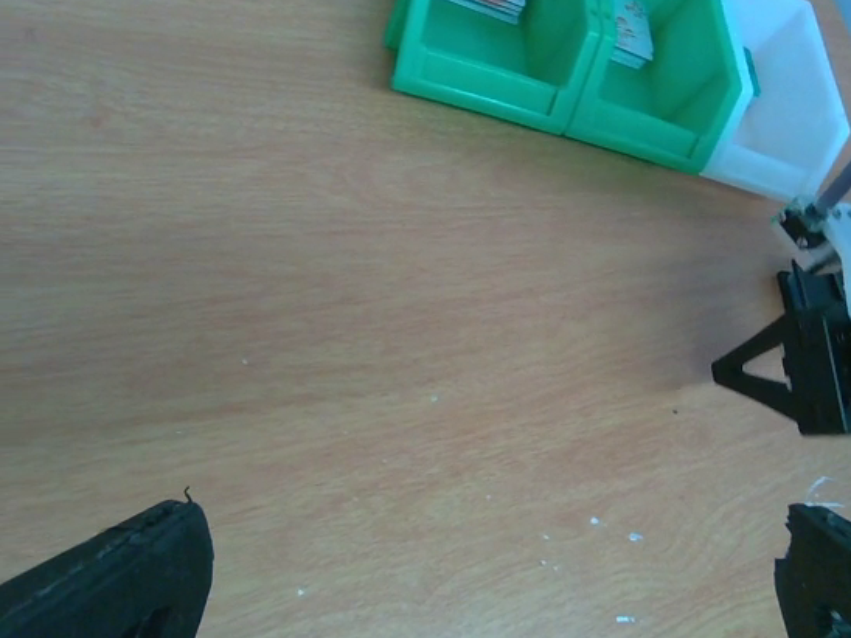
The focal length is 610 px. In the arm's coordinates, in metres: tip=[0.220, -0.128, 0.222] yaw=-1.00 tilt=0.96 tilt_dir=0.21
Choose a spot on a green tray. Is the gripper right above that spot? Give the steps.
Green tray: at (461, 86)
Spot straight below the gripper: (279, 568)
Offset right in the picture: about 0.062 m
Offset up in the picture: about 0.280 m
Picture right, in the arm's axes = (cos(yaw), sin(yaw)) = (cos(-1.00), sin(-1.00)) = (0.540, -0.841)
Picture up, in the arm's axes = (-sin(yaw), cos(yaw)) = (0.841, 0.540)
Move = offset right * picture right + offset up * picture up = 0.062 * (0.540, -0.841) + 0.280 * (0.841, 0.540) = (0.269, 0.099) m
Target = tip + move = (0.220, -0.128) + (0.269, 0.099) = (0.489, -0.029) m
Distance to move = sqrt(0.269^2 + 0.099^2) = 0.287 m
Lined up (within 0.02 m)? 0.287 >= 0.02, so no
